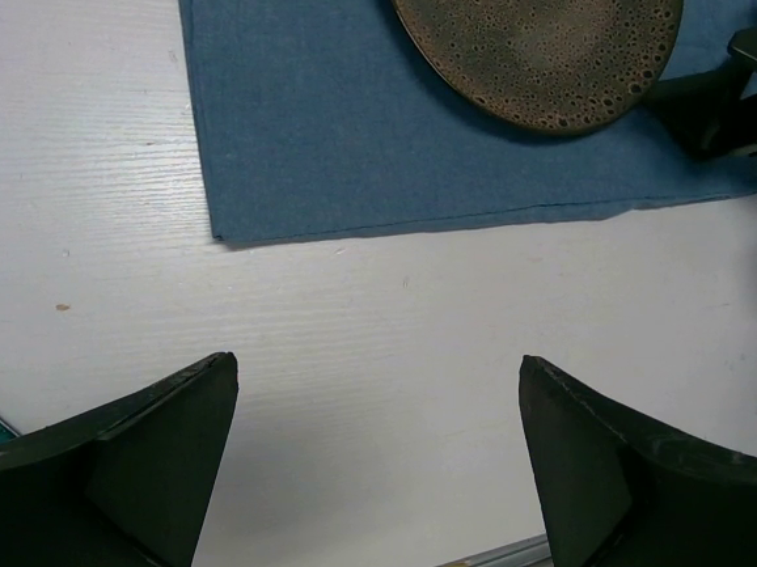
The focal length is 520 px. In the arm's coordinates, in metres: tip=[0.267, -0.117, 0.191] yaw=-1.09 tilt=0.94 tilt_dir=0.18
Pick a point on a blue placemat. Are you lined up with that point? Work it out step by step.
Blue placemat: pixel (334, 136)
Spot straight below the gripper: (278, 335)
Gap right in the image ≈ 0.033 m
Gap up in the image ≈ 0.123 m
Image right, in the arm's axes = (cos(yaw), sin(yaw)) = (cos(-1.09), sin(-1.09)) = (0.462, -0.887)
Image up, in the arm's axes = (-sin(yaw), cos(yaw)) = (0.887, 0.462)
Move = gap right × image right + gap up × image up = 0.033 × (0.462, -0.887) + 0.123 × (0.887, 0.462) = (0.124, 0.028) m
Target = tip + move = (0.267, -0.117) + (0.124, 0.028) = (0.391, -0.089) m
Length of the move = √(0.124² + 0.028²) = 0.127 m
Lined up (within 0.02 m)? 0.127 ≥ 0.02, so no
